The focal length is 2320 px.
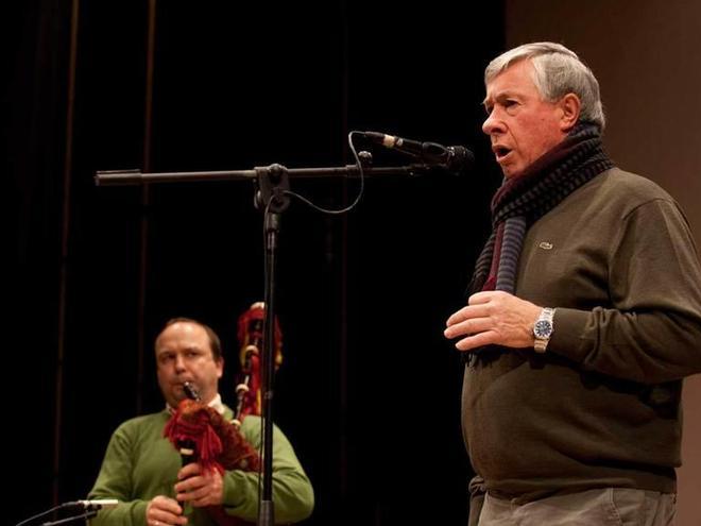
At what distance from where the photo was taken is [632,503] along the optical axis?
393cm

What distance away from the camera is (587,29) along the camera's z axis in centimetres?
865

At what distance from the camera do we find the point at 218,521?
23.6ft

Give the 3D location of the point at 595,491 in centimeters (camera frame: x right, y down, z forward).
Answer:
(42, 39, 395)

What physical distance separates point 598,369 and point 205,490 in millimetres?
3112

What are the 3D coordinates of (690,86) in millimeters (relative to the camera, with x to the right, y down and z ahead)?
(1125, -582, 7650)

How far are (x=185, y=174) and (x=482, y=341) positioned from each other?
1.28m

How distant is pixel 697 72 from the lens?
25.0ft

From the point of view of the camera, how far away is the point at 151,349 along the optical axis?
8.85 m

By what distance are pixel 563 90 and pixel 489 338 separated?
720mm

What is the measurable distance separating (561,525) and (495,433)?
0.81 feet

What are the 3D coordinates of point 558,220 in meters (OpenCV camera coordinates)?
(0.38, -0.08, 4.29)

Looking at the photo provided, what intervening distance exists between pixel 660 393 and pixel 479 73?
5.48 m

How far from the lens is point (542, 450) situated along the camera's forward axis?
400 centimetres

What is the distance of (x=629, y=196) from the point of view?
4.18 meters

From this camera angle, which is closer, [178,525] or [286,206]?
[286,206]

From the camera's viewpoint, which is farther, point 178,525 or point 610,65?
point 610,65

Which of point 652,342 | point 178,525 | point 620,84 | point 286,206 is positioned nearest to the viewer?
point 652,342

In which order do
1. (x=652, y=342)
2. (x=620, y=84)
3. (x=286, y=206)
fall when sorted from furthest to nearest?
(x=620, y=84), (x=286, y=206), (x=652, y=342)

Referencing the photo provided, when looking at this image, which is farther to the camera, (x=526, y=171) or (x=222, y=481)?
(x=222, y=481)

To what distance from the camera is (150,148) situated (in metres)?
8.95

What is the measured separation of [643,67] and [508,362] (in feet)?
13.4

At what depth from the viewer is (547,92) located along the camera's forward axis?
4.50 meters
